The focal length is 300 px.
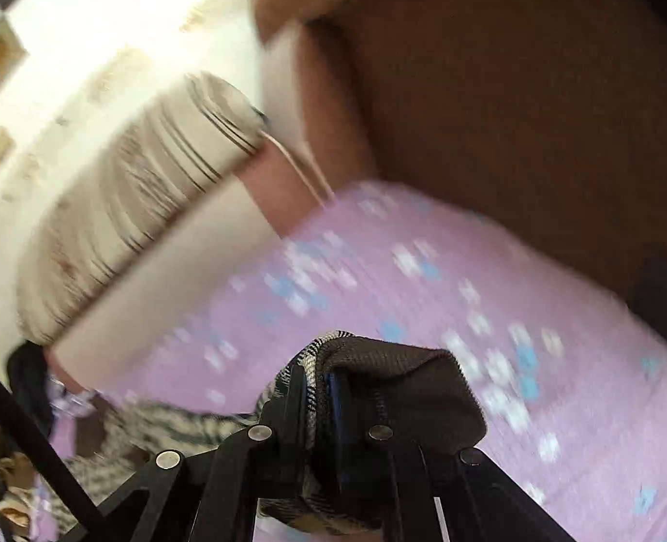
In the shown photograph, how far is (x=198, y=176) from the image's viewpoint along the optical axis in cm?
50.0

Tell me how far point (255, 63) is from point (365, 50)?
0.298 meters

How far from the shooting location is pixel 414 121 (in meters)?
0.425

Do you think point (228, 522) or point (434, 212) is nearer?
point (228, 522)

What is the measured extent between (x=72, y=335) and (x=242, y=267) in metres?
0.464

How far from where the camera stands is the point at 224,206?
1.738ft

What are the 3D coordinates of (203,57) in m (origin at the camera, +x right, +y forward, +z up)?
(-0.284, 0.509, 0.504)

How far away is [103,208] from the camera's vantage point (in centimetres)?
47.2

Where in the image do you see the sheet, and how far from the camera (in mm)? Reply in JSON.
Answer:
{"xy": [415, 278], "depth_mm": 369}

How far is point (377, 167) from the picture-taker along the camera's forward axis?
23.28 inches

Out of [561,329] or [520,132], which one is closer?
[561,329]

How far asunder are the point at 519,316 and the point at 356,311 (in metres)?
0.199

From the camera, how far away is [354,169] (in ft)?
1.910

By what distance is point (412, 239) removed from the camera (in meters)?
0.425

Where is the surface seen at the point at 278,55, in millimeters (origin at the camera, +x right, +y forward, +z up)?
(-96, 459, 421)

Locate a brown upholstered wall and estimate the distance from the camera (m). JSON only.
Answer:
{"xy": [536, 108], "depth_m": 0.232}

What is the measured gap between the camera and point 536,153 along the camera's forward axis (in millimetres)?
266

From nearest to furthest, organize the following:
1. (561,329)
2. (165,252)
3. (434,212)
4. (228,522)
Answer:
(228,522) < (561,329) < (434,212) < (165,252)

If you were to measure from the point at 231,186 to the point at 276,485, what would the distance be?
547 millimetres
